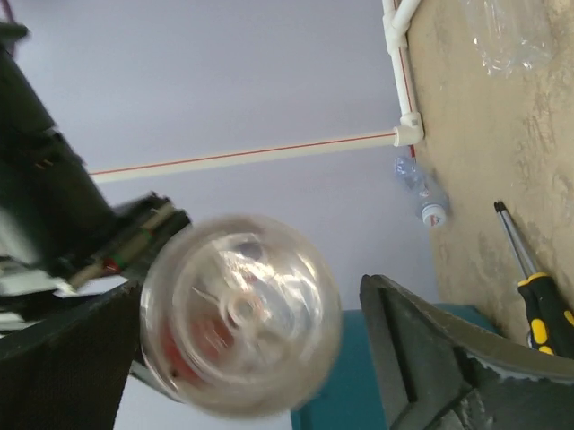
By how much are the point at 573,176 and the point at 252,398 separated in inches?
13.90

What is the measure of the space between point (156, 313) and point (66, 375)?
0.133 feet

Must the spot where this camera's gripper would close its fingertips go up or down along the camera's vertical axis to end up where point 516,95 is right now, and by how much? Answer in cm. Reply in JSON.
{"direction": "up", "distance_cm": 14.9}

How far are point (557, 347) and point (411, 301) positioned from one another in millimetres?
326

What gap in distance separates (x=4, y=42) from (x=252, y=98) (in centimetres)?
56.8

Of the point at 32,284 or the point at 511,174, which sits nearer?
the point at 32,284

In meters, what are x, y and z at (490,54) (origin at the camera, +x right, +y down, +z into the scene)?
(0.226, -0.179, 0.432)

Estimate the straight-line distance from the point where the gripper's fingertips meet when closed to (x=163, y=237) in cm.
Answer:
9.5

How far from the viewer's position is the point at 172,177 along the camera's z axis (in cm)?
73.3

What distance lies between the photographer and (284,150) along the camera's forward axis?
632 millimetres

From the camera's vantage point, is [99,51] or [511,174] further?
[99,51]

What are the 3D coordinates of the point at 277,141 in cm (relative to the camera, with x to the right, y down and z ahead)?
(-1.8, -13.7, 72.6)

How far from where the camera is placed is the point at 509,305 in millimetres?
463

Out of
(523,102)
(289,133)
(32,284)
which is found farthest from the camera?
(289,133)

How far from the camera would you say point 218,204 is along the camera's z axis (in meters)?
0.73

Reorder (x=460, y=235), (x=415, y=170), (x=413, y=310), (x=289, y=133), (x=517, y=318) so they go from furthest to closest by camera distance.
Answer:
1. (x=289, y=133)
2. (x=415, y=170)
3. (x=460, y=235)
4. (x=517, y=318)
5. (x=413, y=310)

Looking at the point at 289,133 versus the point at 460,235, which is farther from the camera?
the point at 289,133

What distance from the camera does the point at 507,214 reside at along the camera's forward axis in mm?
440

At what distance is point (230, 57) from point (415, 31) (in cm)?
33.4

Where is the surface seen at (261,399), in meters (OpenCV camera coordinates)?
(-0.008, 0.059, 0.122)

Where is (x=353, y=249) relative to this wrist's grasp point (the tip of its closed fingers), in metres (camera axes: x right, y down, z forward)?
(0.133, 0.039, 0.572)

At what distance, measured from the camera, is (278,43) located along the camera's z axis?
2.426 ft

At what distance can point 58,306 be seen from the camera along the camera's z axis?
0.21m

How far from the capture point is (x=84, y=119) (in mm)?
724

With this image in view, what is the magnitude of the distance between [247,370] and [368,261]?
61.7 cm

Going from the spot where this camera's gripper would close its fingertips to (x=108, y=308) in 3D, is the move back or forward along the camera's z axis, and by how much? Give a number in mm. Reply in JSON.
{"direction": "back", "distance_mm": 40}

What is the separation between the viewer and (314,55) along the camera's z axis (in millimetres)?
738
